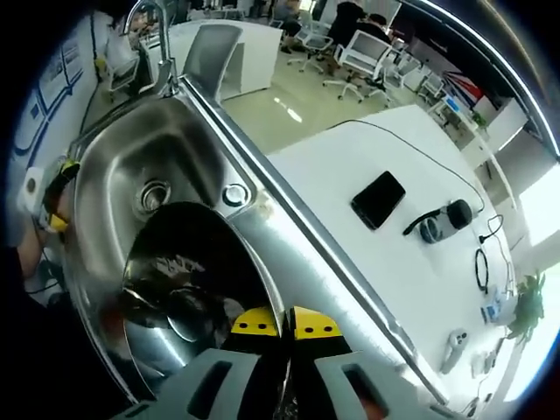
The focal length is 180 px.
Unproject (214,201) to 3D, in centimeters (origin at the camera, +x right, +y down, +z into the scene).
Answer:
(-11.0, -2.0, 25.6)

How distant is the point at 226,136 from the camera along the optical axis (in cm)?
29.6

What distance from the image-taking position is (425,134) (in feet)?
1.964

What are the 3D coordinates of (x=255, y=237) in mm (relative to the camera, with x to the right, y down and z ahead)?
(-45, 29, 238)

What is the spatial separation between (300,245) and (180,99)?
1.488ft

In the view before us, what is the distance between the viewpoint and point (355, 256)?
11.92 inches

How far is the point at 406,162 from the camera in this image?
0.452m

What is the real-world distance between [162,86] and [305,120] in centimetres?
154.2

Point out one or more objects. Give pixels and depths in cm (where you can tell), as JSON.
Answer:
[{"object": "dark metal bowl", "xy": [197, 289], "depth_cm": 14.5}, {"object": "stainless sink", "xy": [114, 166]}, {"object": "phone", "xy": [378, 199], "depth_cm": 35.6}, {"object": "tabletop", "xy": [385, 262], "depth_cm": 30.9}]

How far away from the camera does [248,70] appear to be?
1.329m

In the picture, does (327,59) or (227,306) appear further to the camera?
(327,59)

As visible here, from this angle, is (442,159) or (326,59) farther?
(326,59)

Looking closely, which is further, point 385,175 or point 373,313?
point 385,175

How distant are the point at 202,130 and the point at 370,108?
252.7 centimetres

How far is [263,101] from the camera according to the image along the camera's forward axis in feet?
5.335

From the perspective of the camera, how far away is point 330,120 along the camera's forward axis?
1.704 m

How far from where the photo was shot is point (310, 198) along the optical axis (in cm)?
33.0

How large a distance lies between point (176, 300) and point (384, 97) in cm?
351.8
